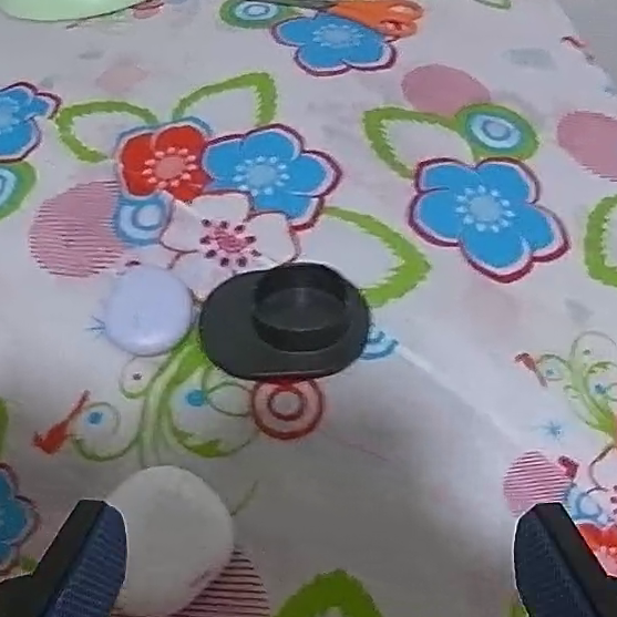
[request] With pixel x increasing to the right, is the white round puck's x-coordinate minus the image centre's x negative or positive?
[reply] Negative.
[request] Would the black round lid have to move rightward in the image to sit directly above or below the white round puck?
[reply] No.
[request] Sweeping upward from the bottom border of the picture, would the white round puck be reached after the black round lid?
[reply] No.
